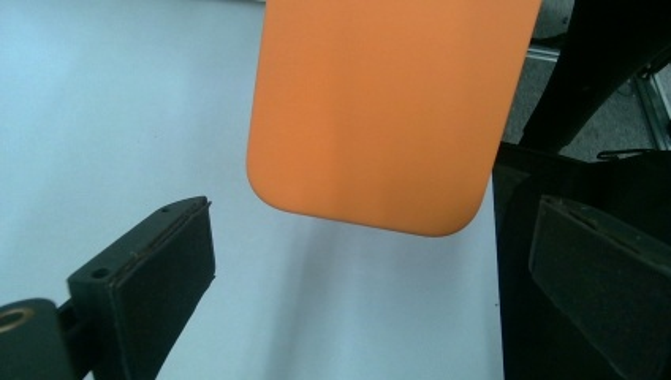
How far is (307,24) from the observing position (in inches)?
3.73

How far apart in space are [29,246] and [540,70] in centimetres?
133.1

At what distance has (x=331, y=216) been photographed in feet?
0.356

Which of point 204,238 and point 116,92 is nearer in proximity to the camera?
point 204,238

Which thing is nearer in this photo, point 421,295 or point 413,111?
point 413,111

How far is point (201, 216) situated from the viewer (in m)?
0.083

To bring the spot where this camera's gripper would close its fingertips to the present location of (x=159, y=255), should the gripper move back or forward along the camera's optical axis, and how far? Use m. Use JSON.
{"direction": "back", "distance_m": 0.048}

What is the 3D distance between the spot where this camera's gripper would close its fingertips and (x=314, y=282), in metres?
0.069

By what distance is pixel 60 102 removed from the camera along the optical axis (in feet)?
0.675

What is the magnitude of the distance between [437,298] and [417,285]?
1.1 centimetres

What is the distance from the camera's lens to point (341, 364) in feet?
0.501

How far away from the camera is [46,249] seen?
0.551 feet

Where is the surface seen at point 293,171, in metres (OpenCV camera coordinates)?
(-0.013, -0.006, 0.105)

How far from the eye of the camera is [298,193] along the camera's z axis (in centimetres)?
10.7

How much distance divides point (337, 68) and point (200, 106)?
0.461 ft

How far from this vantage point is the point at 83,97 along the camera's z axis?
0.208 metres

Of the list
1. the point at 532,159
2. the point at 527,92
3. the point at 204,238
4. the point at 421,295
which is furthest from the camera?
the point at 527,92

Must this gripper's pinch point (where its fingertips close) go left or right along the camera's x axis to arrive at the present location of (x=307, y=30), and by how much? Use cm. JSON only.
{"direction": "left", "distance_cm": 1.7}

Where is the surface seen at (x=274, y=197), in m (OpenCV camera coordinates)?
(-0.019, 0.002, 0.107)

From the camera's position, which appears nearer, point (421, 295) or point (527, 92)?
point (421, 295)

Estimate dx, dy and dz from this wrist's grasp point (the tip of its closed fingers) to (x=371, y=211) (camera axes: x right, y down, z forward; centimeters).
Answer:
(0.1, -0.1, -0.6)

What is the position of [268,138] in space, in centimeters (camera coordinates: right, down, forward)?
(-2.0, -1.5, 10.3)

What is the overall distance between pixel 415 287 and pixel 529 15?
0.123m

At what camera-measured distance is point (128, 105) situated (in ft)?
0.681

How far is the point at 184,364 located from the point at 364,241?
0.100m

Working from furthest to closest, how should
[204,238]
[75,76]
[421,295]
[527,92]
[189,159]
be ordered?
1. [527,92]
2. [75,76]
3. [189,159]
4. [421,295]
5. [204,238]

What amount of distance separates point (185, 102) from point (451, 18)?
6.70 inches
